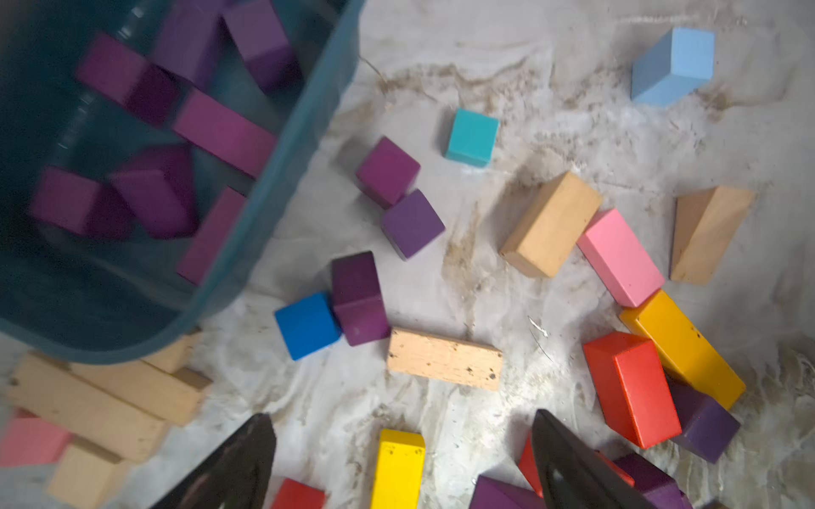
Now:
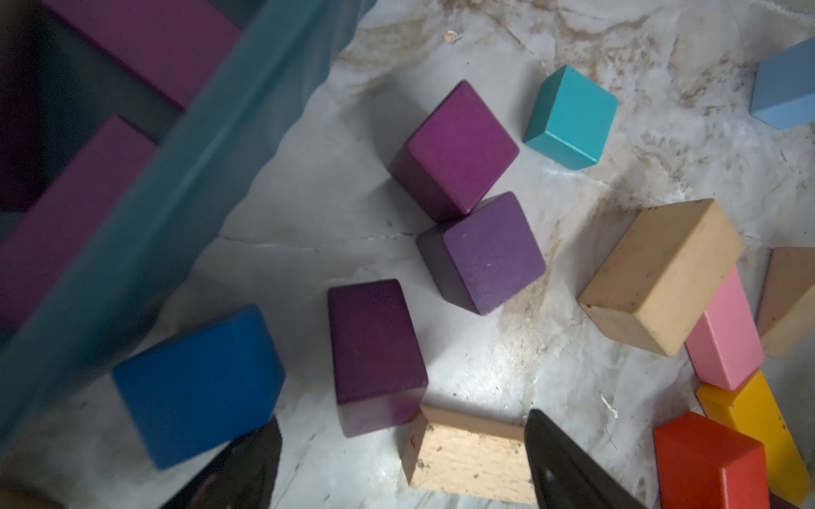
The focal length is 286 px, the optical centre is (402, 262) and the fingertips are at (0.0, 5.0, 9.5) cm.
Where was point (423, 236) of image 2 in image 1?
[381, 223]
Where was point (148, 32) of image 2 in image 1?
[239, 147]
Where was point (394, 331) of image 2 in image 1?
[364, 276]
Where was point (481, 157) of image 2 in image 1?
[396, 173]
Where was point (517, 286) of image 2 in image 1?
[426, 241]
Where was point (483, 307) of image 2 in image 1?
[407, 256]
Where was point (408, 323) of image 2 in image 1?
[374, 271]
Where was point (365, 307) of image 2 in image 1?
[350, 266]
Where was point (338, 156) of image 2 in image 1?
[331, 186]
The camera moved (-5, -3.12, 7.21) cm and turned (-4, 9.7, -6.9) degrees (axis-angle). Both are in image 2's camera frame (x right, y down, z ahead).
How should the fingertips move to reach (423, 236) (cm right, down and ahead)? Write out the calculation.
Match in image 1: (381, 223)
Lens distortion: small
Corrected for the turn = (381, 223) rotated by (4, -9.7, 6.9) degrees = (337, 196)
Shift in x = 337 - 423 = -86 px
Pixels from centre = 337 - 402 = -65 px
Depth = (focal length * move right - pixels from centre * move ahead) / shift = (286 * (-5) - (-65) * 7.21) / (-86) = (-1430 - (-468.65)) / (-86) = -961.35 / (-86) = 11.2 cm
Right of the camera = (x - centre x) * depth / focal length = (423 - 402) * 11.2 / 286 = 0.8 cm
Down from the camera = (y - centre y) * depth / focal length = (236 - 262) * 11.2 / 286 = -1.0 cm
Offset = (right, down, depth) - fingertips = (0.8, -1.0, 11.2) - (0.0, 5.0, 9.5) = (0.8, -6.0, 1.7) cm
Is that point where the fingertips would close? no
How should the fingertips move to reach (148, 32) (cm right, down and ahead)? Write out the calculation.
Match in image 1: (239, 147)
Lens distortion: small
Corrected for the turn = (239, 147) rotated by (4, -9.7, 6.9) degrees = (179, 82)
Shift in y = 82 - 32 = 50 px
Pixels from centre = 82 - 262 = -180 px
Depth = (focal length * move down - pixels from centre * move ahead) / shift = (286 * (-3.12) - (-180) * 7.21) / 50 = (-892.32 - (-1297.8)) / 50 = 405.48 / 50 = 8.1 cm
Right of the camera ≈ -7.1 cm
Down from the camera ≈ -6.2 cm
Offset = (right, down, depth) - fingertips = (-7.1, -6.2, 8.1) - (0.0, 5.0, 9.5) = (-7.1, -11.2, -1.4) cm
Is that point where the fingertips would close? no
